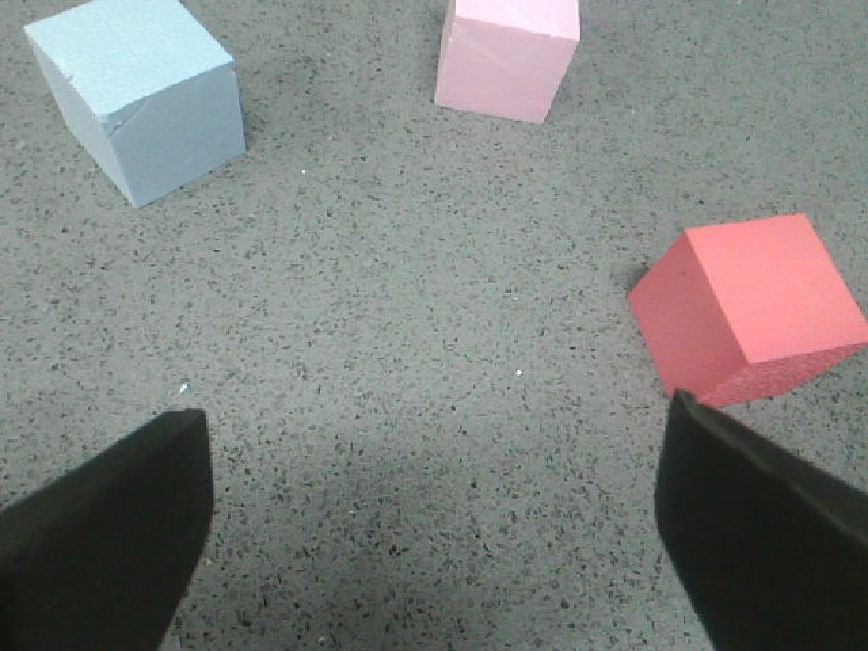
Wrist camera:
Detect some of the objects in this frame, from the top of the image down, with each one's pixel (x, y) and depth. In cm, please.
1. pink cube: [507, 58], 33.6 cm
2. light blue cube: [143, 86], 26.5 cm
3. pink cube: [730, 313], 26.0 cm

